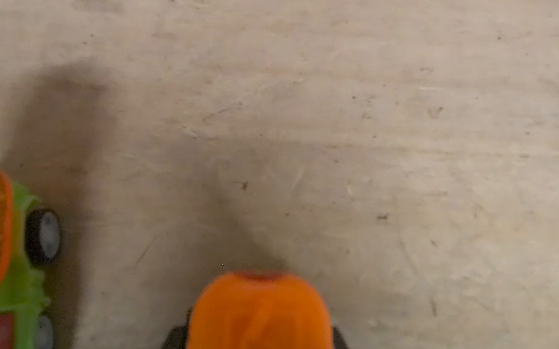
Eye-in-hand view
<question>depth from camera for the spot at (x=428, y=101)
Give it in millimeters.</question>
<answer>About 126 mm</answer>
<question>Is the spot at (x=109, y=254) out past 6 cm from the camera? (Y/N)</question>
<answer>Y</answer>
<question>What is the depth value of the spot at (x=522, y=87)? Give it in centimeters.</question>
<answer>About 12.9 cm</answer>
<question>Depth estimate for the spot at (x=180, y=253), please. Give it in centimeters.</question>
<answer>About 11.2 cm</answer>
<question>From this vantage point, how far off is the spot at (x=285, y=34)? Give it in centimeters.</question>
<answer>About 13.0 cm</answer>
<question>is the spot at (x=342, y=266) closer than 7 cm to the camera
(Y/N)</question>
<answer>N</answer>
